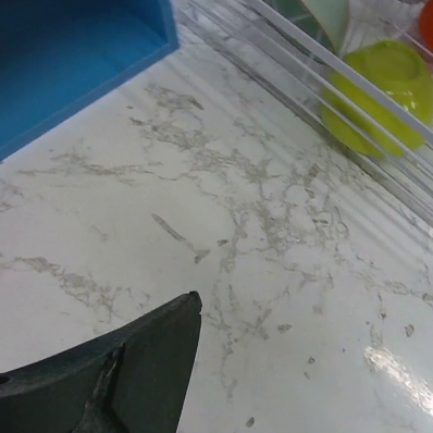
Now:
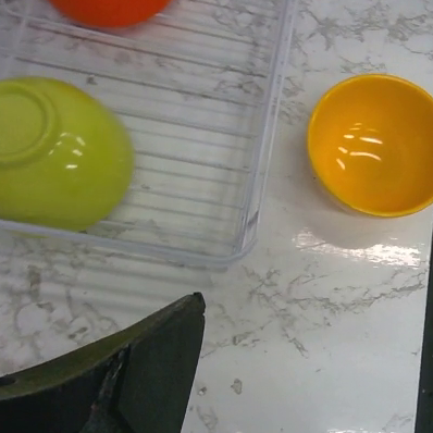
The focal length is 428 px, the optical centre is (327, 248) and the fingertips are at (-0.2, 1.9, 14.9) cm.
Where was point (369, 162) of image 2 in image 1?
out of view
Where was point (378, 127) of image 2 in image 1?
out of view
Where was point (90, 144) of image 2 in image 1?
[416, 109]
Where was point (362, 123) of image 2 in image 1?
out of view
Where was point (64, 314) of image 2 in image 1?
[318, 205]
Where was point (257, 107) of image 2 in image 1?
out of view
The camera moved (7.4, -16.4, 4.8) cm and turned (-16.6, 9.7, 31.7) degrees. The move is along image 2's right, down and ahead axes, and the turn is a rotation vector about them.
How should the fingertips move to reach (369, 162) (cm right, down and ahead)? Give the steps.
Same point in image 1: out of view, so can't triangulate
Depth: about 35.0 cm
Right of the camera = (x - centre x) * depth / focal length = (369 - 327) * 35.0 / 428 = 3.4 cm
Down from the camera = (y - centre y) * depth / focal length = (162 - 248) * 35.0 / 428 = -7.0 cm
Offset = (right, down, depth) - fingertips = (3.4, -7.0, 35.0) - (-0.2, 1.9, 14.9) = (3.6, -8.9, 20.1) cm
Between the fingers? no
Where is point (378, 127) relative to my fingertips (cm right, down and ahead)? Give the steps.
Same point in image 1: out of view, so can't triangulate
Depth: about 34.6 cm
Right of the camera = (x - centre x) * depth / focal length = (378 - 327) * 34.6 / 428 = 4.1 cm
Down from the camera = (y - centre y) * depth / focal length = (127 - 248) * 34.6 / 428 = -9.8 cm
Offset = (right, down, depth) - fingertips = (4.1, -9.8, 34.6) - (-0.2, 1.9, 14.9) = (4.3, -11.7, 19.7) cm
Between the fingers? no
